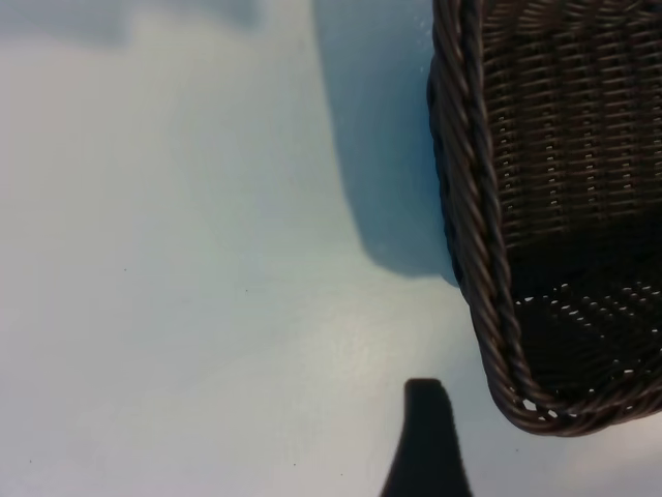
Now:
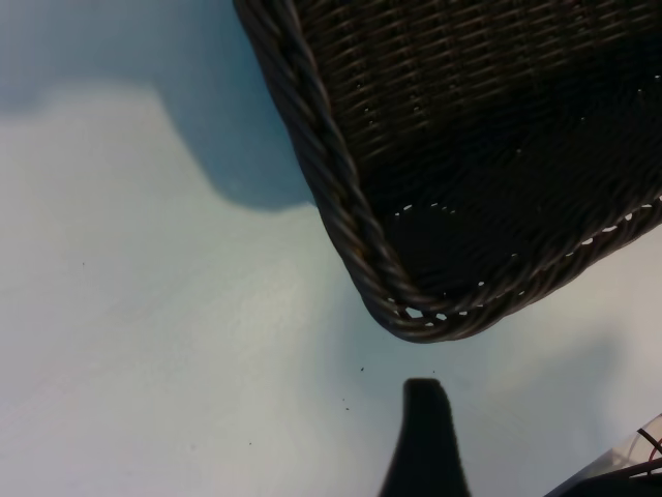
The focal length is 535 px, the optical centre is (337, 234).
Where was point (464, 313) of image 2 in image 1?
[574, 415]
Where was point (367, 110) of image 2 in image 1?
[511, 208]
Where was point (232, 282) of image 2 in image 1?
[360, 330]
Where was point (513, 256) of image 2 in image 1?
[627, 372]
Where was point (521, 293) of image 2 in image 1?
[629, 408]
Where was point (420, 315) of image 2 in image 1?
[534, 408]
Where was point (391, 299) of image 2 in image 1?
[512, 389]
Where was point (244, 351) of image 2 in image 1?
[356, 391]
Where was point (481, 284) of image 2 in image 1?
[591, 391]
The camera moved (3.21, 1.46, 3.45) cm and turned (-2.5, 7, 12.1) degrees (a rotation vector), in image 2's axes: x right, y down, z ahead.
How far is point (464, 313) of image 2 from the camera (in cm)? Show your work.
Match in image 1: (574, 415)
Lens distortion: small
With the camera's turn undone = (574, 415) rotated by (2.5, -7, -12.1) degrees = (525, 338)
Shift in x = 525 - 464 = 61 px
Pixels from centre = 525 - 337 = 188 px
Depth = (focal length × move right - pixels from centre × move ahead) / shift = (535 × 3.21 - 188 × 3.45) / 61 = (1717.35 - 648.6) / 61 = 1068.75 / 61 = 17.5 cm
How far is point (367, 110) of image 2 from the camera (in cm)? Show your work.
Match in image 1: (511, 208)
Lens distortion: small
With the camera's turn undone = (511, 208) rotated by (2.5, -7, -12.1) degrees = (431, 158)
Shift in x = 431 - 367 = 64 px
Pixels from centre = 431 - 337 = 94 px
Depth = (focal length × move right - pixels from centre × move ahead) / shift = (535 × 3.21 - 94 × 3.45) / 64 = (1717.35 - 324.3) / 64 = 1393.05 / 64 = 21.8 cm
